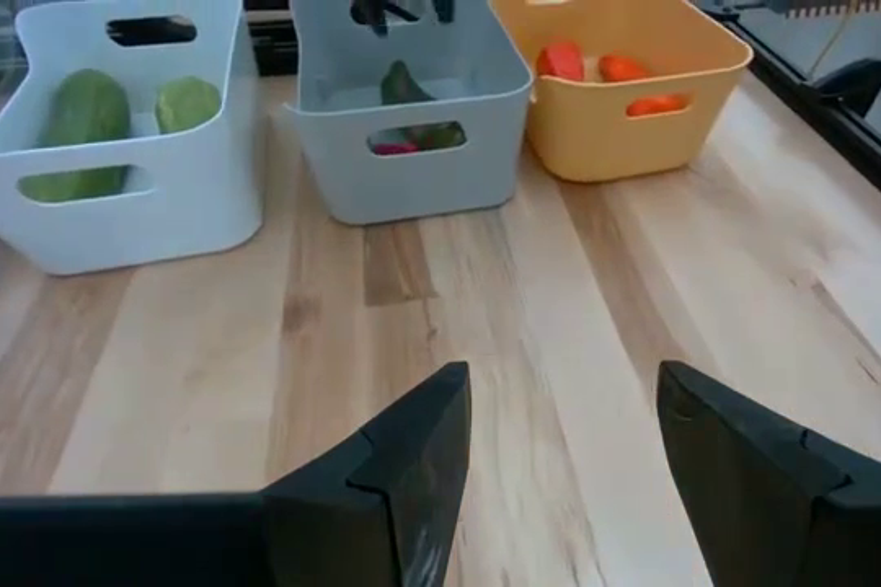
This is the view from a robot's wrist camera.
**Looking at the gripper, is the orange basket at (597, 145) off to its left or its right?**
right

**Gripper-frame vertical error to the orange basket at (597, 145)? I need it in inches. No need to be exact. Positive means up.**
1

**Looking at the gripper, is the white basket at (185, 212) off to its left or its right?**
left

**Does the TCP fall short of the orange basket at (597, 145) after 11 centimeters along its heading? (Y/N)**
Y

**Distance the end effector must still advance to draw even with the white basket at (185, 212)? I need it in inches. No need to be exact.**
7

